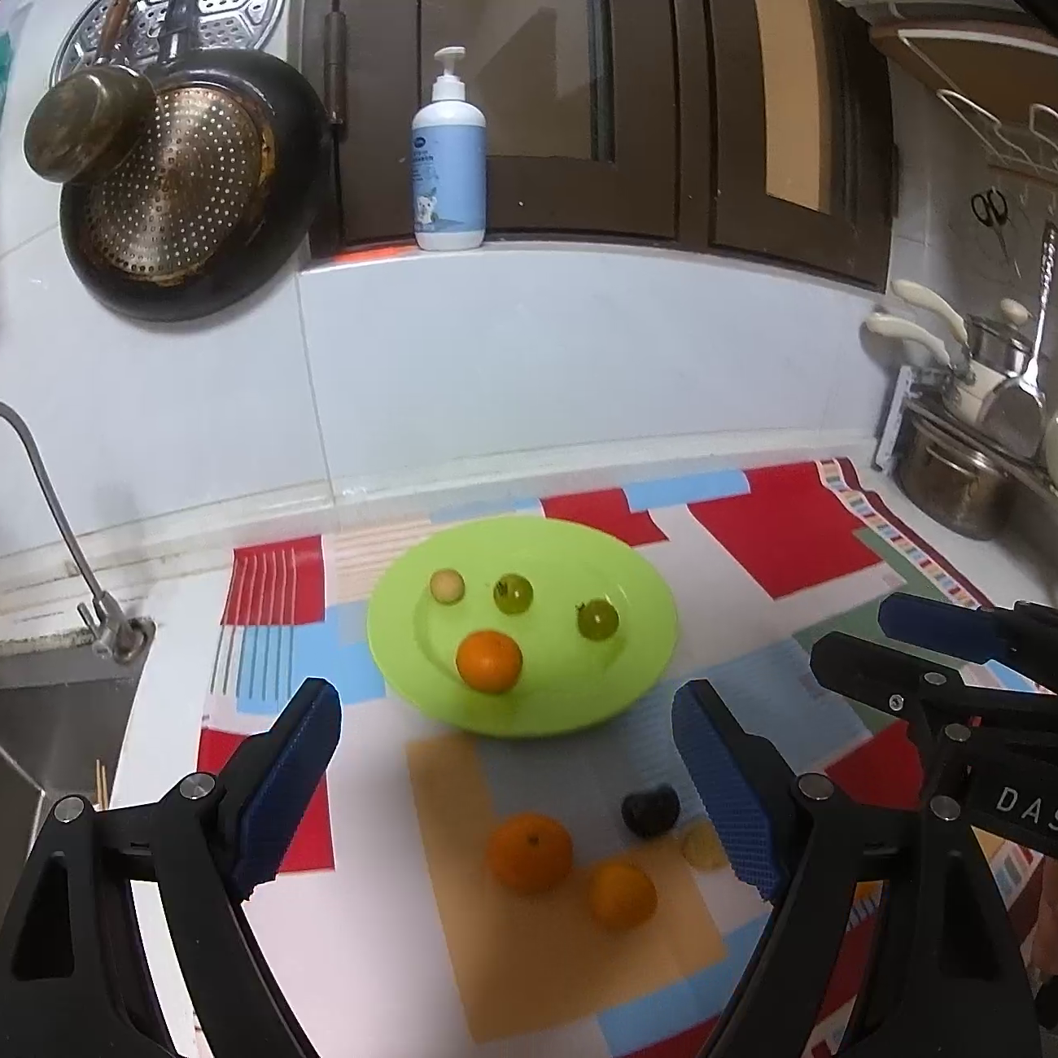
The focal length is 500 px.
If the camera fired its flash, would the brownish-green round fruit at (x=595, y=618) catch less of that light than the small orange at (x=622, y=894)?
yes
If objects in the photo were listed from top to bottom, which of the small orange at (x=622, y=894) or the brownish-green round fruit at (x=595, y=618) would come earlier?
the brownish-green round fruit
If only the right half of the picture were blacked out, would the pan at (x=207, y=207) be mostly blacked out too?
no
If the camera faces along -z, as in OpenGL, which would have the larger z coordinate, the small orange at (x=622, y=894) or the brownish-green round fruit at (x=595, y=618)?
the small orange
To spot the pan at (x=207, y=207) near the end of an edge-to-edge sweep of the photo, should the sweep begin at the left or right edge?
right
If the camera can't move and both are equally far away, which of the small orange at (x=622, y=894) or the green plate at (x=573, y=684) would need a more wide-angle setting to fill the picture?
the green plate
